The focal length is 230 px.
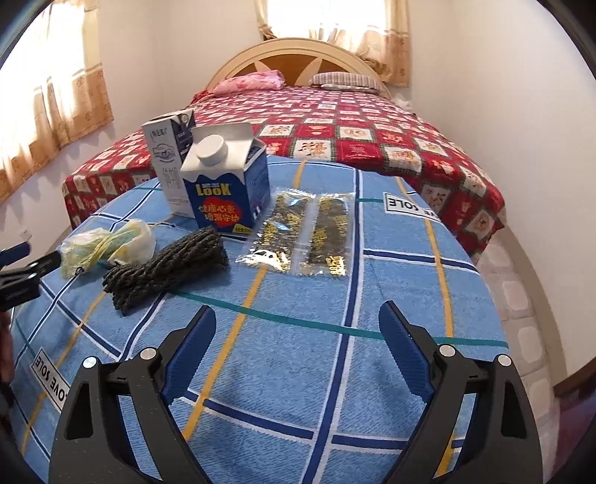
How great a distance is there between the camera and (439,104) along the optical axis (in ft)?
5.578

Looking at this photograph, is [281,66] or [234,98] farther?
[281,66]

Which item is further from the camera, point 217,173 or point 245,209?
point 245,209

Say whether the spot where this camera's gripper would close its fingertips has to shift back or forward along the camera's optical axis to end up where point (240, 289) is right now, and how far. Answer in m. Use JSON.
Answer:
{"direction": "forward", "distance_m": 0.053}

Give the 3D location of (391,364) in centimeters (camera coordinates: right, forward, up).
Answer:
(6.3, 12.7, -7.9)

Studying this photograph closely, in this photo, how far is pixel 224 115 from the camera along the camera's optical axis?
2.699ft

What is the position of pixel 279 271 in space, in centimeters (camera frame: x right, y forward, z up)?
(-1.3, 19.5, -2.3)

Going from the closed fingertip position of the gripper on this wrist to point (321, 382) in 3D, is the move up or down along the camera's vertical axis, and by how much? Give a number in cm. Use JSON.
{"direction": "down", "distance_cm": 4.9}

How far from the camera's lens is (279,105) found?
2.994 ft

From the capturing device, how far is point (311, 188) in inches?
11.06

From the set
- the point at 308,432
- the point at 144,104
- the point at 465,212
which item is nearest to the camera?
the point at 308,432

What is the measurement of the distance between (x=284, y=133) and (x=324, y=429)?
1.775 feet

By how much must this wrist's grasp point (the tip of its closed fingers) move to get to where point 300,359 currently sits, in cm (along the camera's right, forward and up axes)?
(0.3, 0.8, -3.8)

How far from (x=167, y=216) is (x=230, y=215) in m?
0.111

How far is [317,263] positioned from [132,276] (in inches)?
6.44

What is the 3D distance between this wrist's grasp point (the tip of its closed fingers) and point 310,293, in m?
0.048

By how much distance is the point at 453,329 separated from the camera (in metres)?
0.135

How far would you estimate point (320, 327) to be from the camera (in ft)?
0.505

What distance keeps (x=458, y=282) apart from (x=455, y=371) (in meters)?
0.143

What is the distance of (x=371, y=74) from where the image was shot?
1.680 meters

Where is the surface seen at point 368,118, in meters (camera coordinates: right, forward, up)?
(0.252, 0.680, 0.433)

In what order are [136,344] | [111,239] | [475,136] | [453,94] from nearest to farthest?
[136,344], [111,239], [475,136], [453,94]

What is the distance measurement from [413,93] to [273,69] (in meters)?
1.435

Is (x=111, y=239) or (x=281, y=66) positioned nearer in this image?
(x=111, y=239)

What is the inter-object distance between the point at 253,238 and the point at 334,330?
12.1 centimetres

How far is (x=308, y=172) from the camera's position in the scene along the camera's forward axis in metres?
0.308

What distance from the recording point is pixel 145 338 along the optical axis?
0.145 metres
